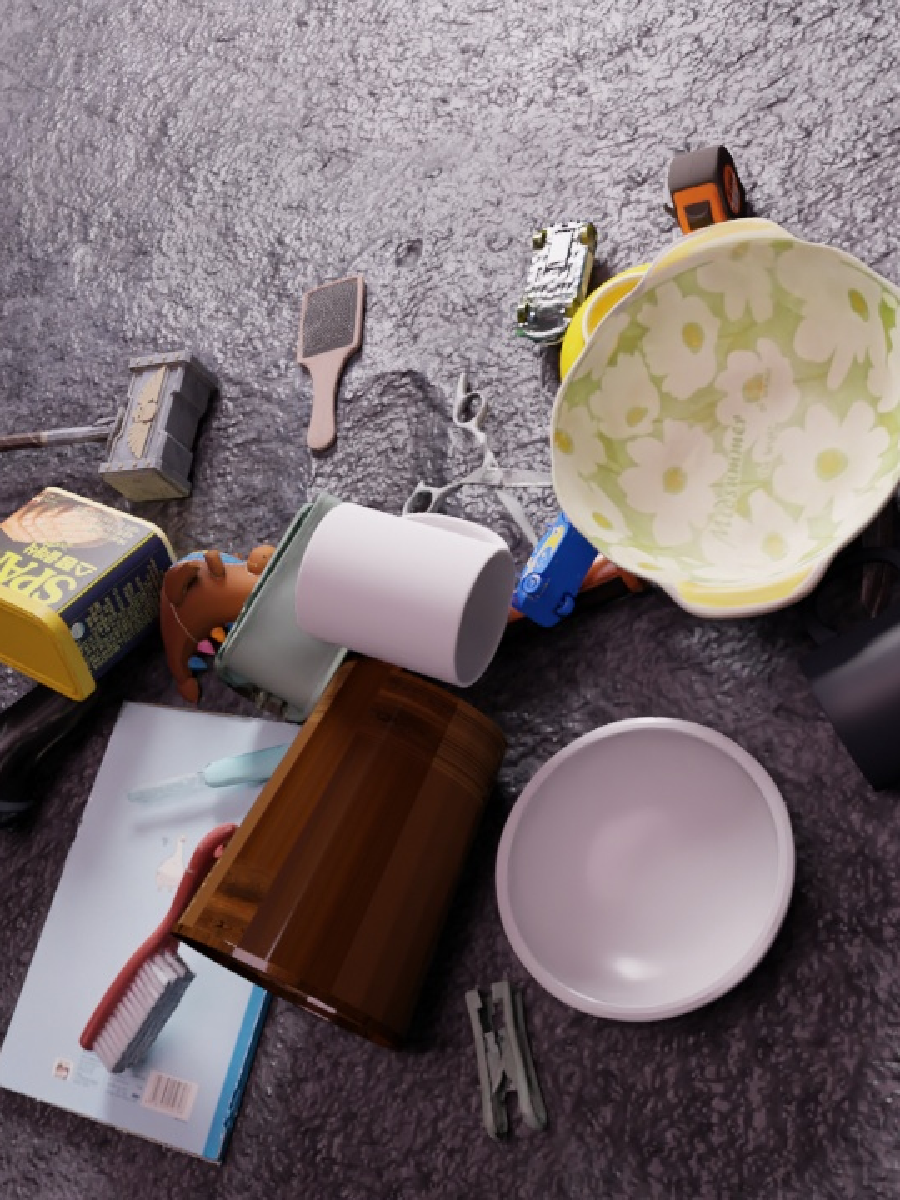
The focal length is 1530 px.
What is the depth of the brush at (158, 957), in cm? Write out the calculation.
Edge pixels: (236, 824), (92, 1052)
Real size across the line of sight ≈ 14.9 cm
Size in the image = √((236 - 92)² + (1052 - 824)²) = 270 px
Distance = focal length × real size / size in the image = 1530 × 14.9 / 270 = 84.4 cm
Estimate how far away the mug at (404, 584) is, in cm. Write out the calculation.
Edge pixels: (304, 552), (507, 619)
Real size across the line of sight ≈ 11.3 cm
Size in the image = √((507 - 304)² + (619 - 552)²) = 214 px
Distance = focal length × real size / size in the image = 1530 × 11.3 / 214 = 80.8 cm
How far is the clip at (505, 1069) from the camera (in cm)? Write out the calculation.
Edge pixels: (474, 988), (506, 1136)
Real size across the line of sight ≈ 7.5 cm
Size in the image = √((506 - 474)² + (1136 - 988)²) = 151 px
Distance = focal length × real size / size in the image = 1530 × 7.5 / 151 = 76.0 cm
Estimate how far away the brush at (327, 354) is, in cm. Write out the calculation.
Edge pixels: (336, 280), (318, 452)
Real size across the line of sight ≈ 11.8 cm
Size in the image = √((336 - 318)² + (452 - 280)²) = 173 px
Distance = focal length × real size / size in the image = 1530 × 11.8 / 173 = 104.4 cm
